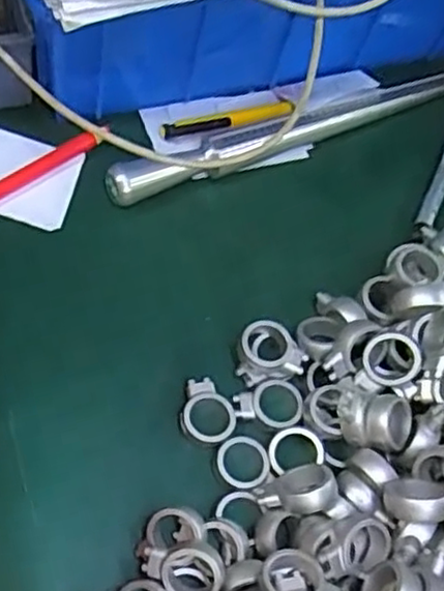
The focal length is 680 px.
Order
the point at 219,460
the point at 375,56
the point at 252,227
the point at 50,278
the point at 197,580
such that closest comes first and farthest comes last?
the point at 197,580, the point at 219,460, the point at 50,278, the point at 252,227, the point at 375,56

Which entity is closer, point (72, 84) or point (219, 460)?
point (219, 460)

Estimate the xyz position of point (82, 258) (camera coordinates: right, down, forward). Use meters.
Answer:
(-0.077, -0.020, 0.374)

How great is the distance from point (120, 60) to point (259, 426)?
214mm

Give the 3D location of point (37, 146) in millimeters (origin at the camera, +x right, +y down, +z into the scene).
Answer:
(-108, -85, 401)

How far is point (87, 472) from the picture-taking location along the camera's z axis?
311 mm

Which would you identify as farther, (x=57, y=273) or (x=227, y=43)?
(x=227, y=43)

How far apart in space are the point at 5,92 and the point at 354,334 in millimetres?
233

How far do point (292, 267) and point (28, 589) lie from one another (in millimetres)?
215

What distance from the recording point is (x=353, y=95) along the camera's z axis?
0.438 meters

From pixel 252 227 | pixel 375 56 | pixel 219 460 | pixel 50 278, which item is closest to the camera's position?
pixel 219 460

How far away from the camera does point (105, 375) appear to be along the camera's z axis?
0.339 meters

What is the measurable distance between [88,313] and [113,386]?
0.147 ft

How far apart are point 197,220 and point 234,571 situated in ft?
0.648

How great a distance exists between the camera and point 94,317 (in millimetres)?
357

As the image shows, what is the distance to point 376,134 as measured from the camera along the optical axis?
0.459 meters

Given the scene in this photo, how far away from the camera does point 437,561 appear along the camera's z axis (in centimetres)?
27.5

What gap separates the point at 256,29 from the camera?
411 millimetres

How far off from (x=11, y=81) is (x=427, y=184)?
0.801ft

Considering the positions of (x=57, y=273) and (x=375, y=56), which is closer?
(x=57, y=273)

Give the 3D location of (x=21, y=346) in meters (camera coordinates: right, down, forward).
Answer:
(-0.104, 0.026, 0.341)

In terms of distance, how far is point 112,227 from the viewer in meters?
0.388

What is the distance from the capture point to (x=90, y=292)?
1.195ft
